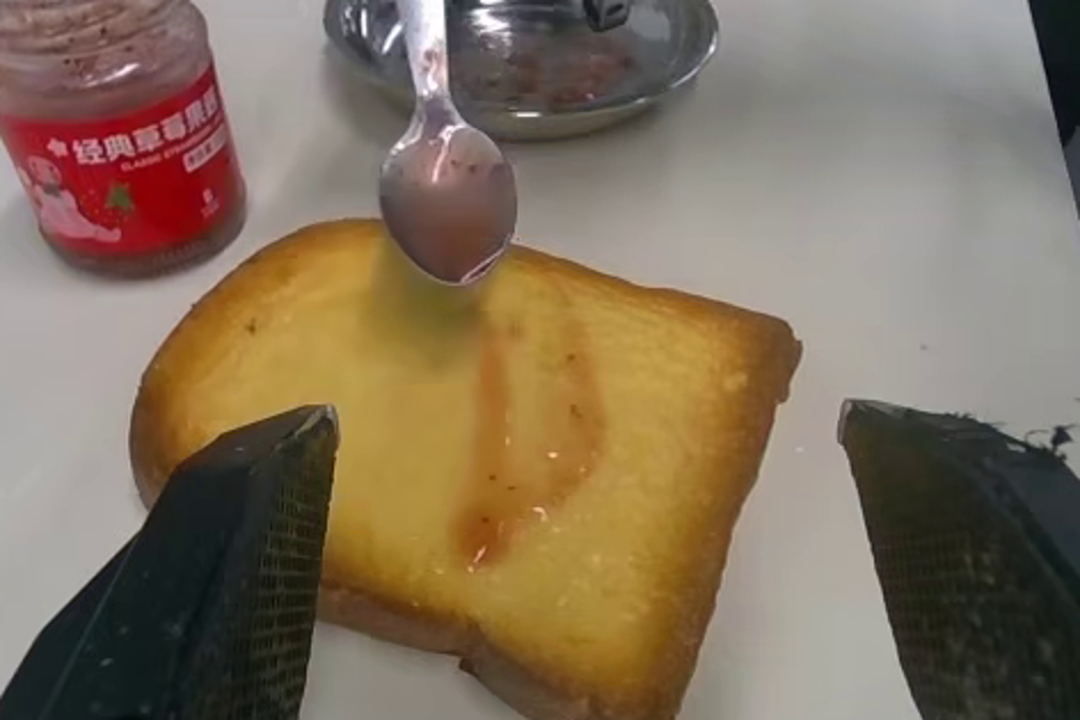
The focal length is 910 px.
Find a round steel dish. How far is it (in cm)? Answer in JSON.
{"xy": [534, 74], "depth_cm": 32.5}
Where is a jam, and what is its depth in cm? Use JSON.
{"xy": [92, 67], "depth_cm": 20.9}
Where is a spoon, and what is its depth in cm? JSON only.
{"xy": [449, 186], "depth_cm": 18.3}
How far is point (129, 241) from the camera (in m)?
0.241
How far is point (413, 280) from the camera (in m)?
0.226
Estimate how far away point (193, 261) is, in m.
0.258
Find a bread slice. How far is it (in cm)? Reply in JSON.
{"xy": [554, 426], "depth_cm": 19.2}
